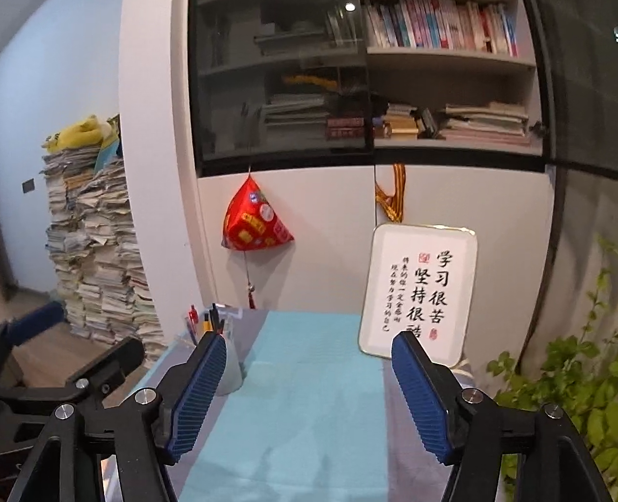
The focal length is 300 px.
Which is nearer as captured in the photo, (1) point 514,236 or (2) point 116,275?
(1) point 514,236

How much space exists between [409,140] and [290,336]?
57.1 centimetres

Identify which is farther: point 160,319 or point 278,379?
point 160,319

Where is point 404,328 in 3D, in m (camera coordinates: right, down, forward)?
(0.170, 0.137, 0.507)

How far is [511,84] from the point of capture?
2.426 ft

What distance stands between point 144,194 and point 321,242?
1.917 feet

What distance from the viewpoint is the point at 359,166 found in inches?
30.08

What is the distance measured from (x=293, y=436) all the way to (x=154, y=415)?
36.5cm

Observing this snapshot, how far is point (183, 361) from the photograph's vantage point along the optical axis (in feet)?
1.744

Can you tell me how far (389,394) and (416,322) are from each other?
0.137m

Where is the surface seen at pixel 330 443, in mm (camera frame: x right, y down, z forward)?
(29, 263, 355)

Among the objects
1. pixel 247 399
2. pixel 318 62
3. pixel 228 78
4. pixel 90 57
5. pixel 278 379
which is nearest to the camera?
pixel 247 399

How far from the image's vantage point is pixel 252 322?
2.196ft

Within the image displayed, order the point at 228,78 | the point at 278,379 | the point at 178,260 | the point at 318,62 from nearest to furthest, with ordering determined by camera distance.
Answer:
the point at 278,379 → the point at 318,62 → the point at 228,78 → the point at 178,260

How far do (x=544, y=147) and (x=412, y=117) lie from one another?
0.423m

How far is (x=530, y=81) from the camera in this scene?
0.616 meters

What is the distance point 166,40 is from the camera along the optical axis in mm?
667

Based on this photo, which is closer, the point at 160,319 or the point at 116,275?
the point at 160,319

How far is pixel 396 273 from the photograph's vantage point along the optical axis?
1.725 feet

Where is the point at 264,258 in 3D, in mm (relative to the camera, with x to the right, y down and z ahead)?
(-135, 21, 912)

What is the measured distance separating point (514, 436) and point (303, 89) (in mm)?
884

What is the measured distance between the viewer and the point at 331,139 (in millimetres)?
774

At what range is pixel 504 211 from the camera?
712 mm
